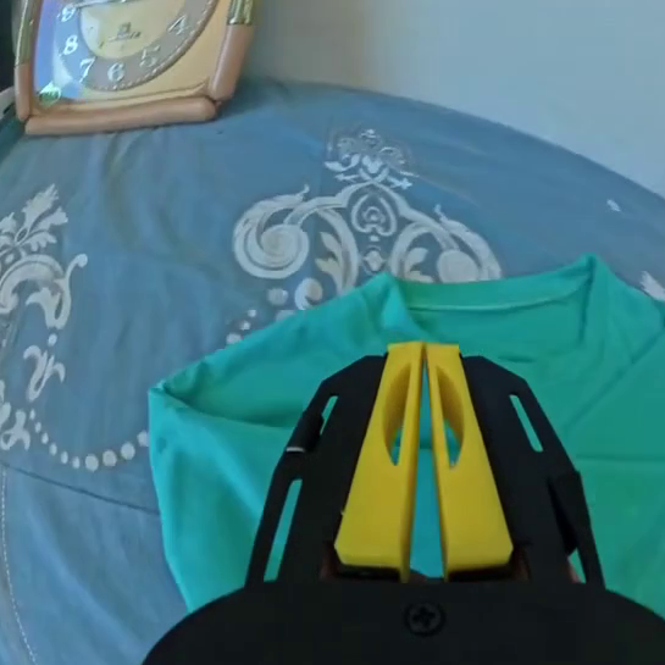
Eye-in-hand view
Euclidean the spot at pixel (603, 160)–the spot at pixel (493, 253) (centimeters): 47.4
the spot at pixel (308, 197)–the spot at pixel (452, 140) distance (centimeters): 25.2
the spot at pixel (618, 611) depth value (centimeters): 3.1
the spot at pixel (452, 140) depth (from camera) (centimeters): 43.5
camera-nearest of the spot at pixel (489, 243) and the spot at pixel (433, 67): spot at pixel (489, 243)
range to the spot at pixel (603, 160) (centimeters): 49.2
the spot at pixel (493, 253) depth estimate (centimeters): 33.3
